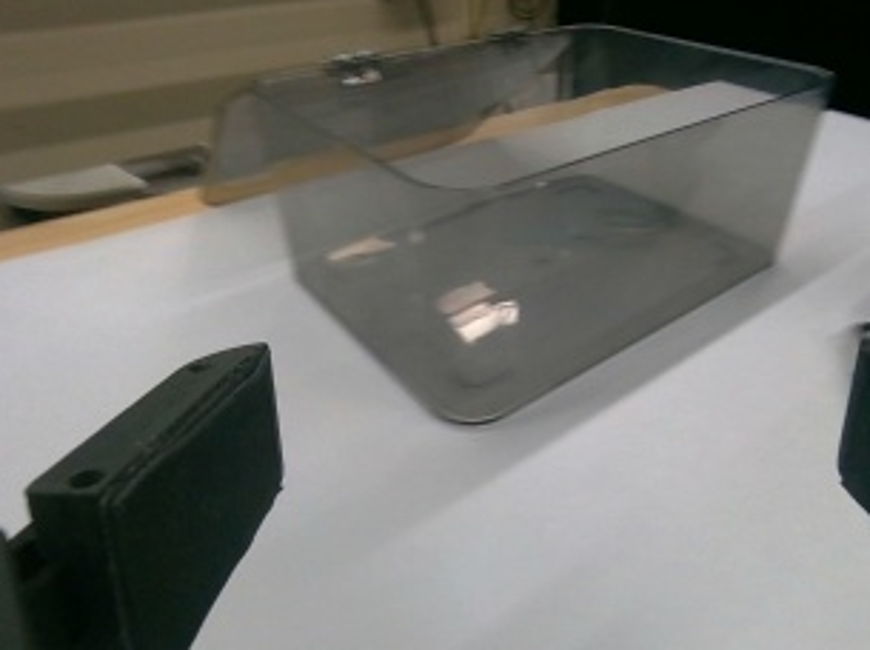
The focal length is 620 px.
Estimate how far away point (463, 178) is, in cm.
39.5
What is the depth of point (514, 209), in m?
0.187
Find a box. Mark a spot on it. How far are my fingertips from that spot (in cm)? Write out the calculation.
Where the fingertips would meet: pixel (550, 366), depth ≈ 11.2 cm
Box: pixel (531, 181), depth ≈ 18.5 cm
Forward = object depth - fingertip depth = 18.5 - 11.2 = 7.3 cm
Right of the fingertips ≈ 0.2 cm
Down from the fingertips ≈ -5.1 cm
Total distance = sqrt(forward^2 + right^2 + down^2) = sqrt(7.3^2 + 0.2^2 + (-5.1)^2) = 8.9 cm
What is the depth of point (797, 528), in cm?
19.9
